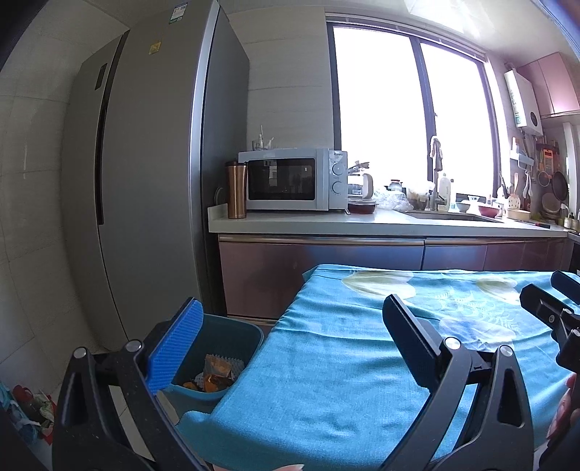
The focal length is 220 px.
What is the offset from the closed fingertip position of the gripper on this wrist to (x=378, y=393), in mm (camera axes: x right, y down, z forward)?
(88, 126, 40)

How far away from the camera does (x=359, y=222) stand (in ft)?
2.232

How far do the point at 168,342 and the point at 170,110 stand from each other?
738 millimetres

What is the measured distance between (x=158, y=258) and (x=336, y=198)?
700mm

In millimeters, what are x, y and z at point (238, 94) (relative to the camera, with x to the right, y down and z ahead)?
(-270, -712, 944)

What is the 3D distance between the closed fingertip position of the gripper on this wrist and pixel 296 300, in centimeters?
25.1

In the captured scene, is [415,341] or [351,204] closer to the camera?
[415,341]

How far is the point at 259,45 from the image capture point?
1.020 m

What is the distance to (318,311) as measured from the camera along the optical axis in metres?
0.336

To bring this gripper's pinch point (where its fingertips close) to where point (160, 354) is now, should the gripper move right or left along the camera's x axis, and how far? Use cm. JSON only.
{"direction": "left", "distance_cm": 5.0}

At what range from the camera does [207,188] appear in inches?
28.68

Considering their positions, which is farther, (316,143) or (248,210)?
(316,143)

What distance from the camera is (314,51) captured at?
102.5cm

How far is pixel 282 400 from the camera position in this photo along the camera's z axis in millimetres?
172

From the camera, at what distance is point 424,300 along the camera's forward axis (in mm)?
345

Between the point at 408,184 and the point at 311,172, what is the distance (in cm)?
64.6

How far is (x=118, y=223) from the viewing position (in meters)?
0.651

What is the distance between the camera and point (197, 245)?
67.3 centimetres

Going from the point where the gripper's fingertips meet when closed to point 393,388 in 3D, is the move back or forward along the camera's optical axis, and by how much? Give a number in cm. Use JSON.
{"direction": "forward", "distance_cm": 4.3}

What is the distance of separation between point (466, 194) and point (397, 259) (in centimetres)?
105.4

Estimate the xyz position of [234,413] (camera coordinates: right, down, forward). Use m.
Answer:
(-0.053, 0.164, 0.151)

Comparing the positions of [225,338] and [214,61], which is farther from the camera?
[214,61]

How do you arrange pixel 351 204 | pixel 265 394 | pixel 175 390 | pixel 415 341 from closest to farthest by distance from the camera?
1. pixel 415 341
2. pixel 265 394
3. pixel 175 390
4. pixel 351 204

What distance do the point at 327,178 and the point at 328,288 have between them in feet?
1.695

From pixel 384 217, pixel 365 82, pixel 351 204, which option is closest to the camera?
pixel 384 217

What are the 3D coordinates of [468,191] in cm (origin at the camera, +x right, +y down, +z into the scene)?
(128.3, -31.5, 123.3)

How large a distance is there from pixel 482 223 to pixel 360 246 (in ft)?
1.997
